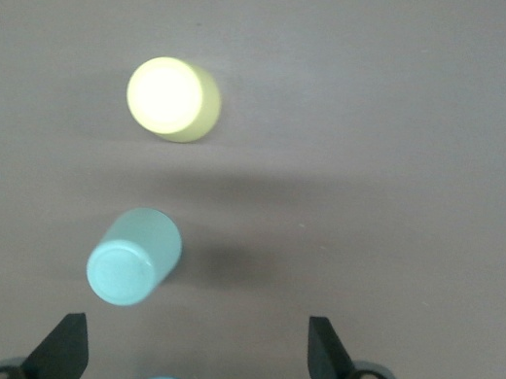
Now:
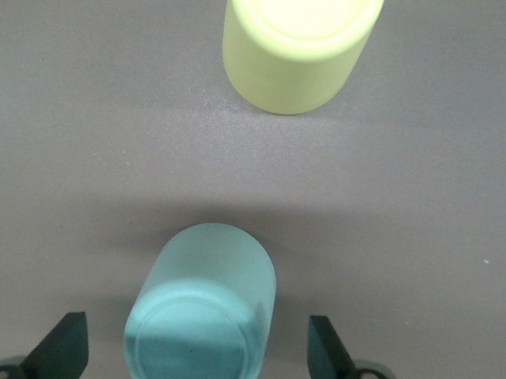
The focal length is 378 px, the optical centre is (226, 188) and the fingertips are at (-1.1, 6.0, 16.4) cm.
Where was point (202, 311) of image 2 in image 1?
[128, 259]
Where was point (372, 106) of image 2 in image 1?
[232, 136]
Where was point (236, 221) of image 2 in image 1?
[159, 207]
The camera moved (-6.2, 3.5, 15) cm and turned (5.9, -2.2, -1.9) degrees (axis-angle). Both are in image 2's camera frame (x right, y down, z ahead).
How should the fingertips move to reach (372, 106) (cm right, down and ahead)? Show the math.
Same point in image 1: (232, 136)
Lens distortion: small
Without the rotation = (232, 136) rotated by (-5.9, 2.2, 1.9) degrees = (247, 176)
Parallax in x = 247 − 372 = -125 px
Pixels from centre = 247 − 226 = 21 px
Depth = (focal length × move right − pixels from centre × move ahead) ÷ parallax = (378 × (-6.2) − 21 × 15) ÷ (-125) = (-2343.6 − 315) ÷ (-125) = -2658.6 ÷ (-125) = 21.3 cm
Right of the camera = (x − centre x) × depth ÷ focal length = (372 − 226) × 21.3 ÷ 378 = 8.2 cm
Down from the camera = (y − centre y) × depth ÷ focal length = (106 − 188) × 21.3 ÷ 378 = -4.6 cm
From the fingertips = (right, down, depth) − fingertips = (8.2, -4.6, 21.3) − (-1.1, 6.0, 16.4) = (9.3, -10.6, 4.9) cm
Between the fingers? no
